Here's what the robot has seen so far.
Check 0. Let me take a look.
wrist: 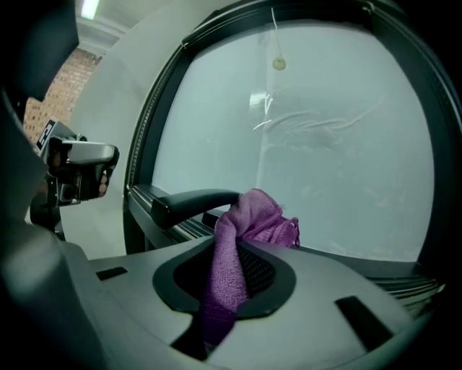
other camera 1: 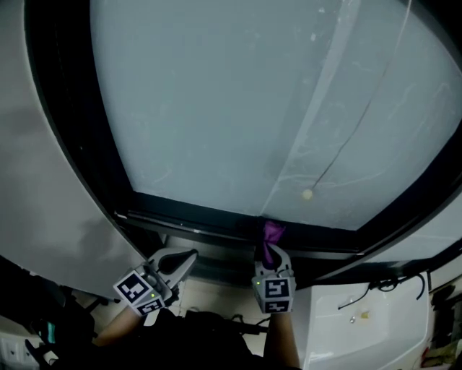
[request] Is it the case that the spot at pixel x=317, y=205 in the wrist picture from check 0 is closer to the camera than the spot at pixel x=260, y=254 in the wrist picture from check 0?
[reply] No
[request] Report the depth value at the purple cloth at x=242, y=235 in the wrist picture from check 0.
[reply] Approximately 11 centimetres
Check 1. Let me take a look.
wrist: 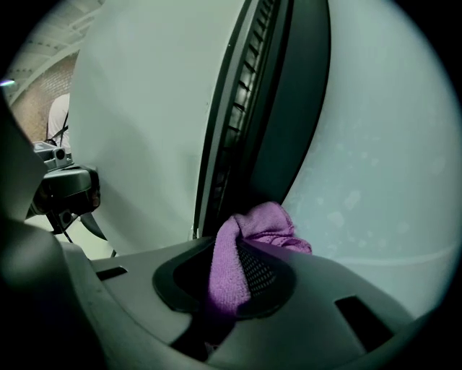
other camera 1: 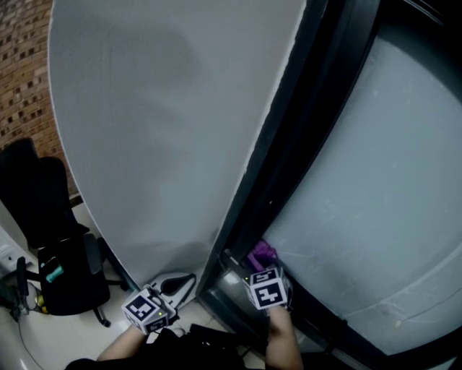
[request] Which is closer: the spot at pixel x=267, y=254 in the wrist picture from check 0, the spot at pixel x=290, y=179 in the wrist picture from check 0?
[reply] The spot at pixel x=267, y=254 in the wrist picture from check 0
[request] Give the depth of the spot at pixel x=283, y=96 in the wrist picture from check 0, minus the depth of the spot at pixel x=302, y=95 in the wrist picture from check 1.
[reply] 8 centimetres
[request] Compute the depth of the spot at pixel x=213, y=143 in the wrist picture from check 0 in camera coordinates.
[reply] Approximately 23 centimetres
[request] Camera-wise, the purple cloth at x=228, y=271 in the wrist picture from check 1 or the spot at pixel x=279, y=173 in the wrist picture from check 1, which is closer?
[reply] The purple cloth at x=228, y=271 in the wrist picture from check 1
